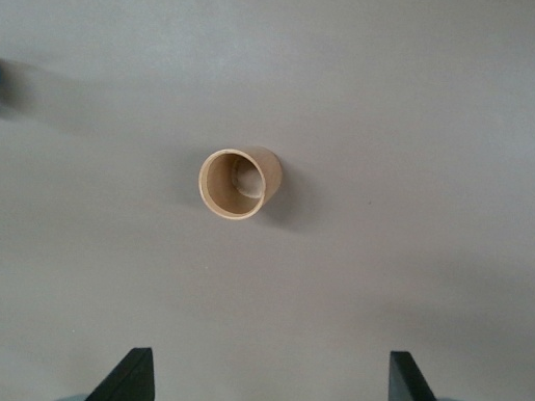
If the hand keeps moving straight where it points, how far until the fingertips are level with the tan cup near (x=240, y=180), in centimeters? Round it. 42
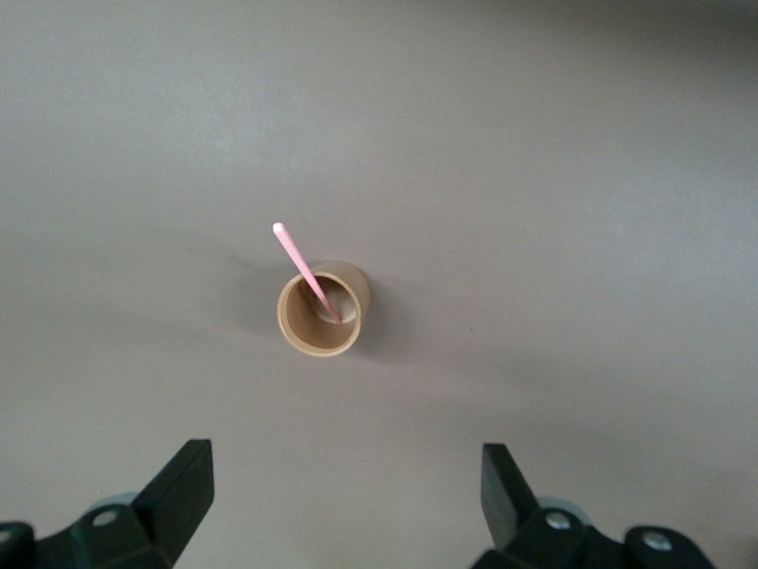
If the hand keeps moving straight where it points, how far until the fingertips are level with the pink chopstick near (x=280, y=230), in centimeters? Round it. 20
